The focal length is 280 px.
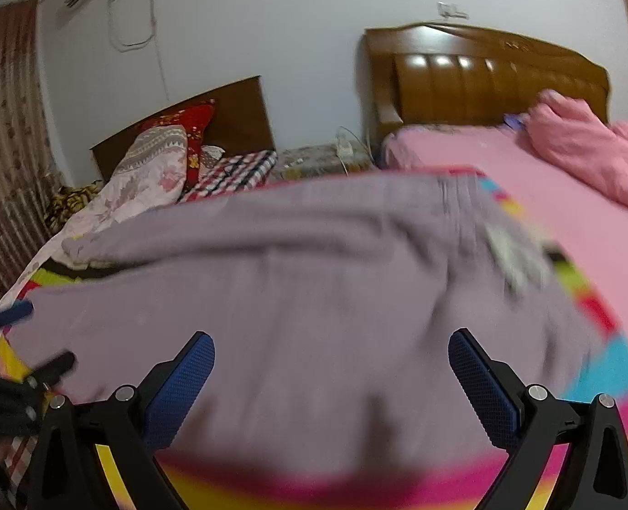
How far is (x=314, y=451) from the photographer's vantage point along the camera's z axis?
0.154 m

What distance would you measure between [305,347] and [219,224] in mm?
278

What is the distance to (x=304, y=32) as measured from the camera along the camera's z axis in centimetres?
120.9

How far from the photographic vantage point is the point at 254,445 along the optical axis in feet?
0.538

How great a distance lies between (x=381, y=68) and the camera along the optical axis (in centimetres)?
121.7

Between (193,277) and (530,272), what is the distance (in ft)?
1.315

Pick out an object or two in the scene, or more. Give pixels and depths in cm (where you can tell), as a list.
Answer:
- wooden headboard [482,77]: 110.2 cm
- pale drawstring [509,250]: 25.3 cm
- pink quilt [605,159]

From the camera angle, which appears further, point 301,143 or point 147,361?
point 301,143

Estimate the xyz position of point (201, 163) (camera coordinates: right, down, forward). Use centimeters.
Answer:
(-62.5, -50.0, 141.8)

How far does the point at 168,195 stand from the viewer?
43.29 inches

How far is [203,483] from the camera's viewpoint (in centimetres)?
13.9

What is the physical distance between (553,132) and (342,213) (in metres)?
0.956

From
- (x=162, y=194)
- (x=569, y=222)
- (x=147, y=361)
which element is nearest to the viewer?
(x=147, y=361)

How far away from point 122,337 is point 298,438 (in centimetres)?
25.8

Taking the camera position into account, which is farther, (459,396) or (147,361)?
(147,361)

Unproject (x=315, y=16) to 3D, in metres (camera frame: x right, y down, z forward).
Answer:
(-0.020, -1.317, 1.144)

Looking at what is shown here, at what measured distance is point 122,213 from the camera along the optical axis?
990 millimetres

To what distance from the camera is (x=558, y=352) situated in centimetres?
15.0
